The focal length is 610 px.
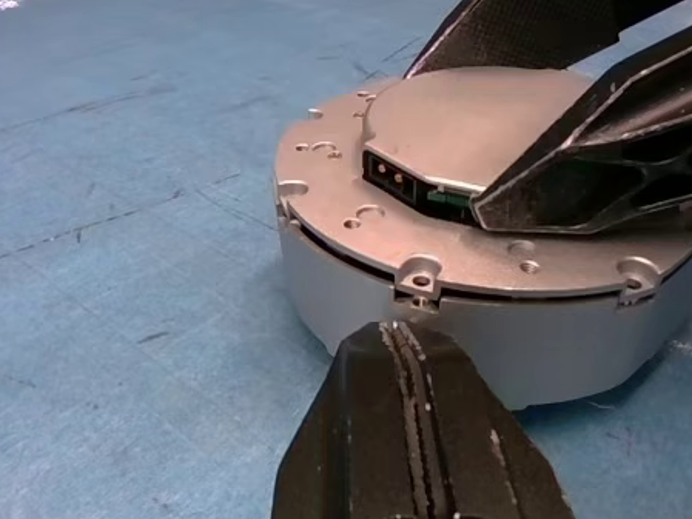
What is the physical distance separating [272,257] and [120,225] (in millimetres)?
48

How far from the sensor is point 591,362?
10.6 cm

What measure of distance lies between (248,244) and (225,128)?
7.9 centimetres

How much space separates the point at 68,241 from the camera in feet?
0.561

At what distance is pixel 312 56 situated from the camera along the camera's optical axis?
29.9 centimetres

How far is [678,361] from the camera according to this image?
5.19 inches

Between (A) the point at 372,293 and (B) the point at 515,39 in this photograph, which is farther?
(B) the point at 515,39

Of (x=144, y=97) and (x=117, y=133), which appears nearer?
(x=117, y=133)

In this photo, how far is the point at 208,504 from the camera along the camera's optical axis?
103mm

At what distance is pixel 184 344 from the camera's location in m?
0.137

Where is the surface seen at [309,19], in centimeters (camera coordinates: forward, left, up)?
(35.1, 2.0, 13.6)

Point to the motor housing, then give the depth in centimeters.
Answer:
(507, 330), 10.0 centimeters

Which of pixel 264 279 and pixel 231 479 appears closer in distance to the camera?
pixel 231 479

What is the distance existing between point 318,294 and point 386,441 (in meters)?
0.056

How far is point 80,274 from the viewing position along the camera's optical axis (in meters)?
0.158

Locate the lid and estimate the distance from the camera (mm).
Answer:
[495, 174], 106 mm

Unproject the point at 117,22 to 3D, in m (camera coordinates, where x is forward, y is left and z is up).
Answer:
(0.349, 0.129, 0.134)

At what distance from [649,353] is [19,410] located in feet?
0.410

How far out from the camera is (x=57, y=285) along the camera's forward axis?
154 mm
